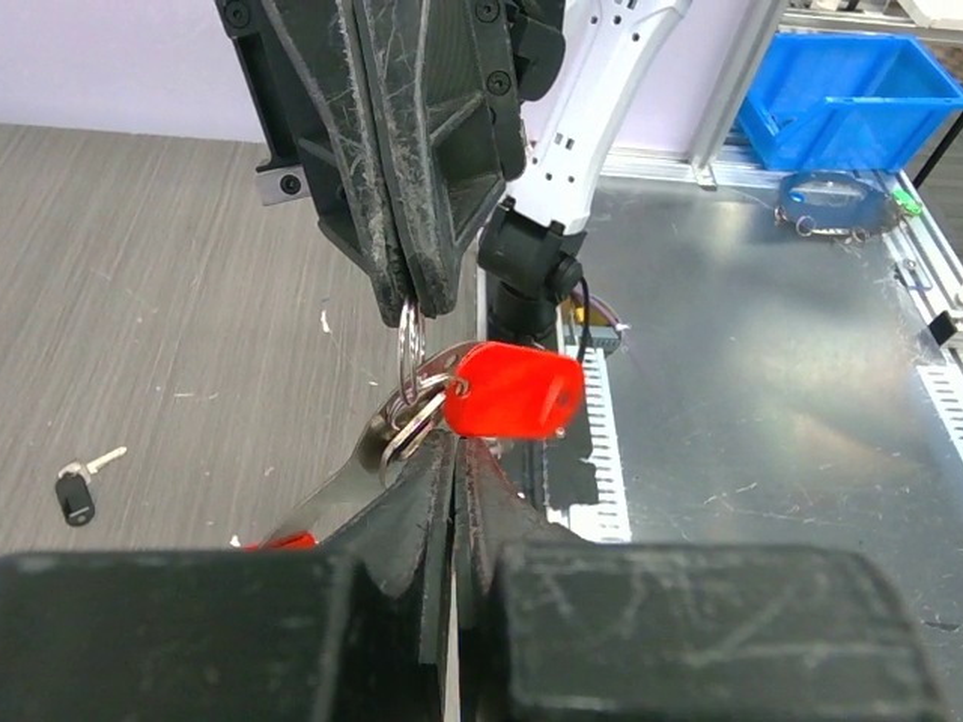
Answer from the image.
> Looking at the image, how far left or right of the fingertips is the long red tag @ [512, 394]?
Right 1.3 centimetres.
